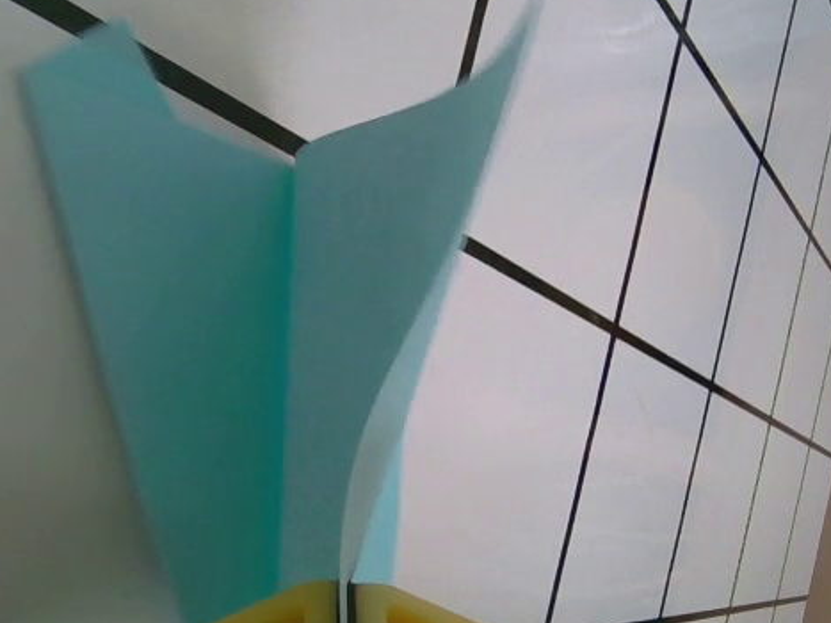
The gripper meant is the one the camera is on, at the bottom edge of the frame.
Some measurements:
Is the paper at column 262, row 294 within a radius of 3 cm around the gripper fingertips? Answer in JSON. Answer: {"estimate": false}
